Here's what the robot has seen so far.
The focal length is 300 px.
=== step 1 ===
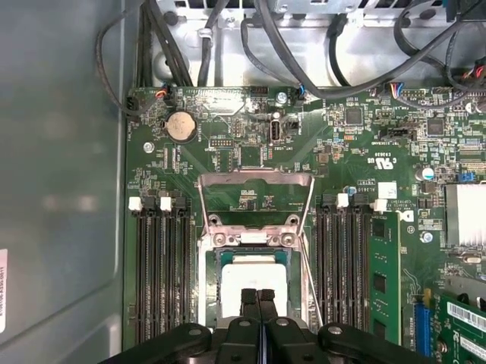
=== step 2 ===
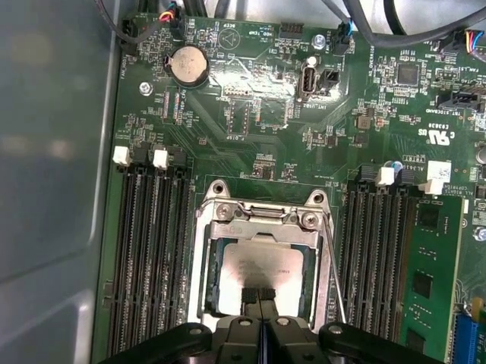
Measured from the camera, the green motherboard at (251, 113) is 16.9 cm away.
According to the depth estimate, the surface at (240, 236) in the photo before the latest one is 20.4 cm from the camera.
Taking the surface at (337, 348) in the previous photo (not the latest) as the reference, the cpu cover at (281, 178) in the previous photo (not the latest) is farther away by 11.2 cm.
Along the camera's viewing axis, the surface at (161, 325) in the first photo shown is 20.5 cm out.
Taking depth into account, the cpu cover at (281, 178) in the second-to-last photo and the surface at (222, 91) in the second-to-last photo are 7.5 cm apart.
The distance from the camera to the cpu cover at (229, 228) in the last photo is 16.1 cm.
